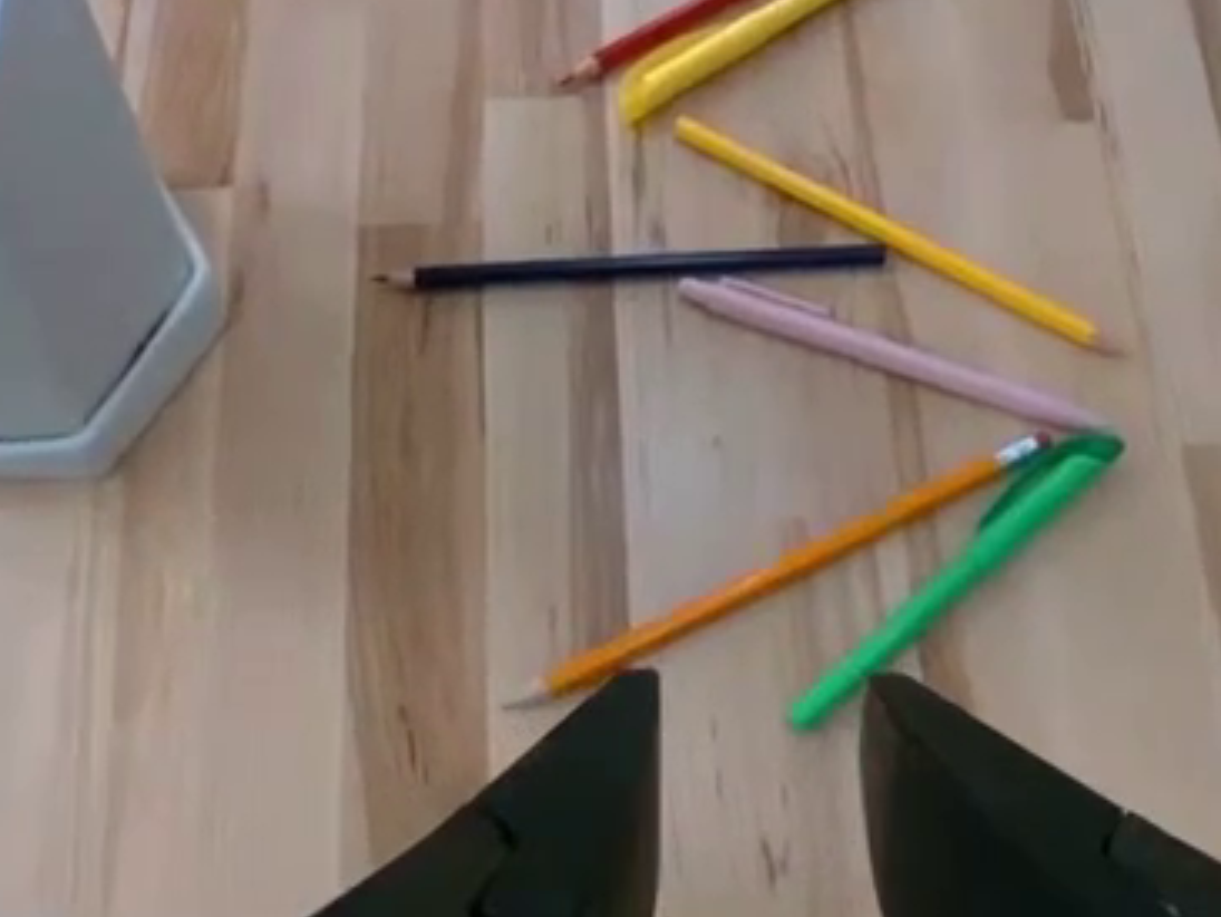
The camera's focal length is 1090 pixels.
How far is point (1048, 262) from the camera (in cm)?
37.8
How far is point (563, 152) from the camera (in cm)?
38.9
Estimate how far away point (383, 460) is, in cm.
35.5
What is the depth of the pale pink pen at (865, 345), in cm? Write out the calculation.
Actual size ≈ 14.8 cm
Endpoints: (682, 282), (1102, 427)
Size in pixels = √((1102 - 682)² + (427 - 282)²) = 444 px
Distance = focal length × actual size / size in pixels = 1090 × 14.8 / 444 = 36.3 cm
